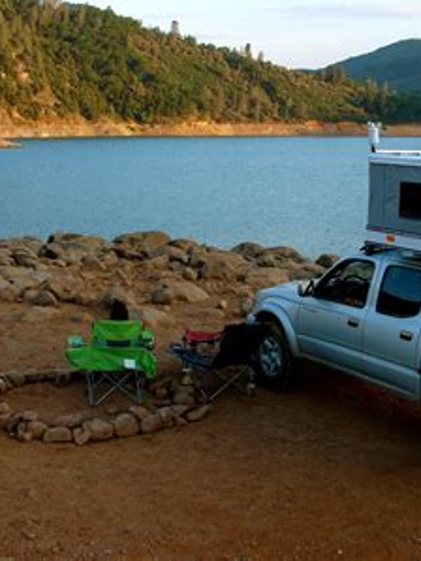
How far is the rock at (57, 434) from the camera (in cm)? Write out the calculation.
Endpoints: (42, 435), (72, 435)
True size ~ 28.2 cm
Size in the image = 72 - 42 = 30 px
Focal length ~ 890 px
Distance = focal length * true size / size in the image = 890 * 28.2 / 30 = 836.6 cm
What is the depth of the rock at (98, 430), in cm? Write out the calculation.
Endpoints: (84, 426), (113, 426)
True size ~ 27.4 cm
Size in the image = 113 - 84 = 29 px
Distance = focal length * true size / size in the image = 890 * 27.4 / 29 = 840.9 cm
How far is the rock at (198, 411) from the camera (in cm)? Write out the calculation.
Endpoints: (185, 418), (211, 405)
True size ~ 30.0 cm
Size in the image = sqrt((211 - 185)**2 + (418 - 405)**2) = 29 px
Distance = focal length * true size / size in the image = 890 * 30.0 / 29 = 920.7 cm
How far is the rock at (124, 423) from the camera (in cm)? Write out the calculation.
Endpoints: (113, 425), (139, 425)
True size ~ 25.3 cm
Size in the image = 139 - 113 = 26 px
Distance = focal length * true size / size in the image = 890 * 25.3 / 26 = 866.0 cm
